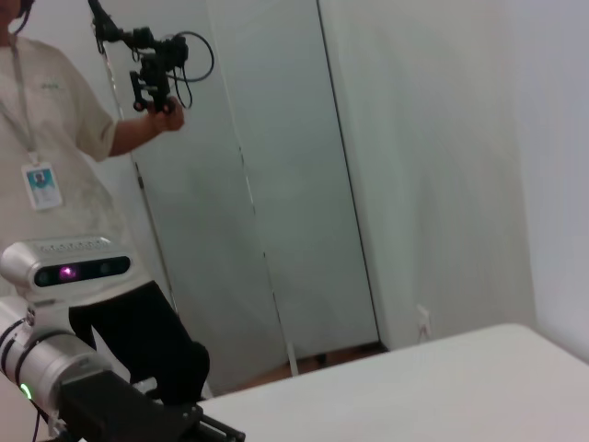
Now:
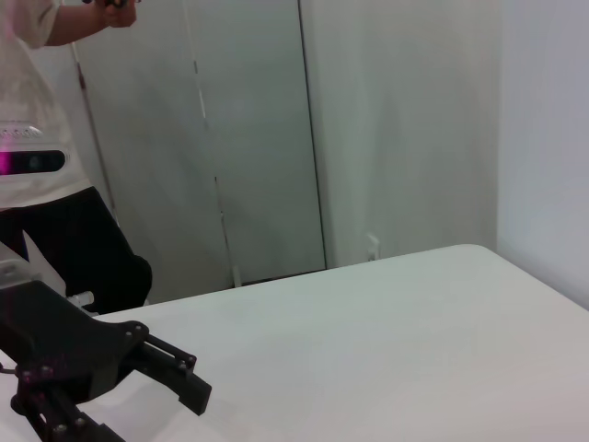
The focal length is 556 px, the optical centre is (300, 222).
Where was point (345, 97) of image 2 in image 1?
[382, 174]
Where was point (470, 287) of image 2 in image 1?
[510, 367]
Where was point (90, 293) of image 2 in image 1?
[154, 379]
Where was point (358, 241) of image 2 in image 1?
[408, 312]
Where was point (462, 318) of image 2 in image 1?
[503, 400]
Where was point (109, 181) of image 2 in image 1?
[166, 267]
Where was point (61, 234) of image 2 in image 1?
[125, 326]
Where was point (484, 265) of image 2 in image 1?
[524, 343]
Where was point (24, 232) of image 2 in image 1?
[92, 327]
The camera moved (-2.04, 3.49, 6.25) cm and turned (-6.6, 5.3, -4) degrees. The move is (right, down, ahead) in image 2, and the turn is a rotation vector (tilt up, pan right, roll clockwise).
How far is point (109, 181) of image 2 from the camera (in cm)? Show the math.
Same point in image 1: (166, 267)
Lens distortion: small
Corrected for the turn = (166, 267) rotated by (6.6, -5.3, 4) degrees = (110, 192)
Shift in y = 192 - 181 = 11 px
Pixels from centre = 192 - 222 = -30 px
Depth = (focal length × move down - pixels from centre × move ahead) / shift = (556 × 3.49 - (-30) × 6.25) / 11 = (1940.44 - (-187.5)) / 11 = 2127.94 / 11 = 193.4 cm
